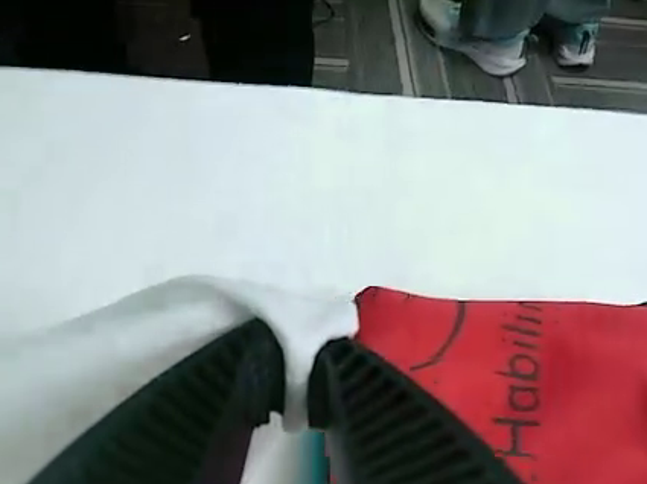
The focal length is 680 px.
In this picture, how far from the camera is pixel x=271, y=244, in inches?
14.7
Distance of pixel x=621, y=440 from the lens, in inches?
10.4
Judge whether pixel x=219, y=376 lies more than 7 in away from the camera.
no
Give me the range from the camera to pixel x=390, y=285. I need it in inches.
14.5
